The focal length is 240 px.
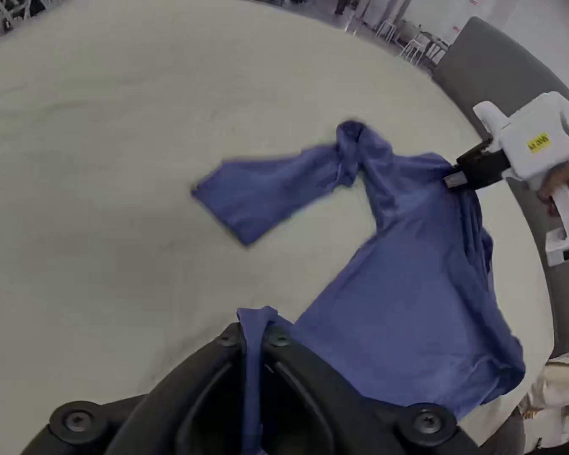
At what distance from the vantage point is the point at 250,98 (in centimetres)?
32.8

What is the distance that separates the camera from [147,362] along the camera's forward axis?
5.64 inches

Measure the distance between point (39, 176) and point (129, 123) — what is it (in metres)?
0.13

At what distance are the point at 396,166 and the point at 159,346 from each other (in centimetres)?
38.7

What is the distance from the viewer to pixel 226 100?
1.010ft

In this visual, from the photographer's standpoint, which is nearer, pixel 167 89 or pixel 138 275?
pixel 138 275

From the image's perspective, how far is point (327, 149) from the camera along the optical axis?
1.012 ft

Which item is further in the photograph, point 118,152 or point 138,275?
point 118,152

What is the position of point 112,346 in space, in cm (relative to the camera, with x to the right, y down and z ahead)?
(-12.7, 9.4, 13.7)

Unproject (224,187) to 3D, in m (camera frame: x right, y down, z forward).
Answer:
(-0.060, -0.040, 0.236)

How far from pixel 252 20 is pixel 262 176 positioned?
658 mm

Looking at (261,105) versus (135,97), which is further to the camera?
(261,105)

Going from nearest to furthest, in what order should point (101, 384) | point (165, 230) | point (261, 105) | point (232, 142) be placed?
point (101, 384), point (165, 230), point (232, 142), point (261, 105)

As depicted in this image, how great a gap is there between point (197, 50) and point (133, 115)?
0.24m

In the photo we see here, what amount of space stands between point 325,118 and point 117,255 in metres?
0.35

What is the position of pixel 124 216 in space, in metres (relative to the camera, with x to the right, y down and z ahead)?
(-0.144, -0.009, 0.186)

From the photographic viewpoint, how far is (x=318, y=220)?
0.848 feet

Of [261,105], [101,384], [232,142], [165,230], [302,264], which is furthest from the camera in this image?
[261,105]

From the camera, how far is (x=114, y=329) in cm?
14.3

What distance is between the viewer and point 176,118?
0.853 feet

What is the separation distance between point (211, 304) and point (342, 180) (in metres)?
0.22

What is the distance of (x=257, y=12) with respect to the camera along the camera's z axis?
2.147ft

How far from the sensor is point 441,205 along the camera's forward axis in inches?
13.86
